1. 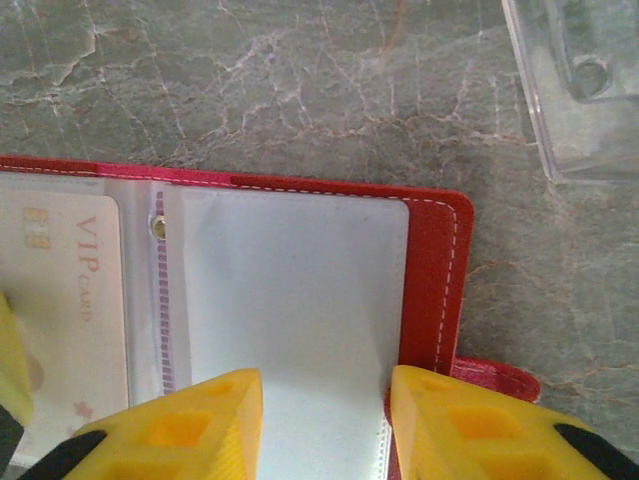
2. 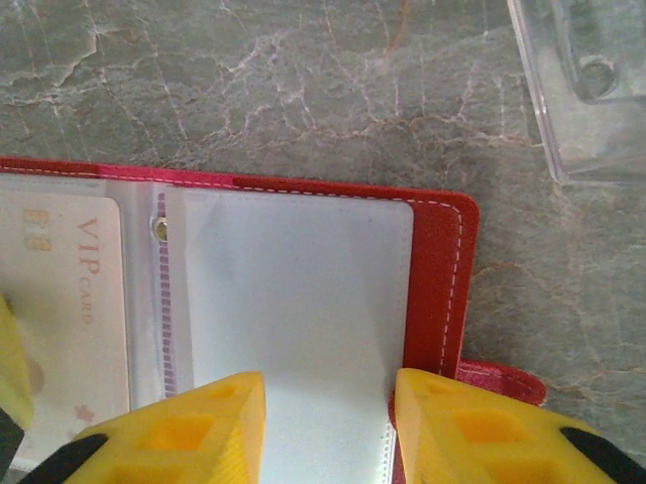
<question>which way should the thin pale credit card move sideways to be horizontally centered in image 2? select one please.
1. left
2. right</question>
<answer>2. right</answer>
